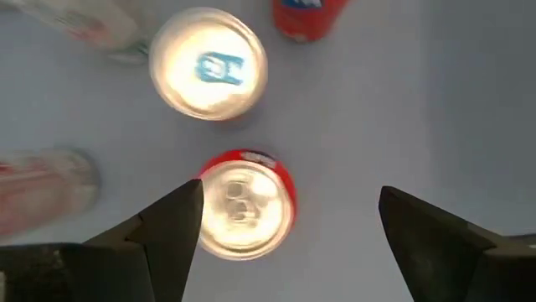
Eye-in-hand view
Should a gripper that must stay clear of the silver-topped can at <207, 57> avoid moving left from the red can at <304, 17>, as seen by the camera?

Yes

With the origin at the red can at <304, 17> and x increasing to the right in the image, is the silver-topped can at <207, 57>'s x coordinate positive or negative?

Negative

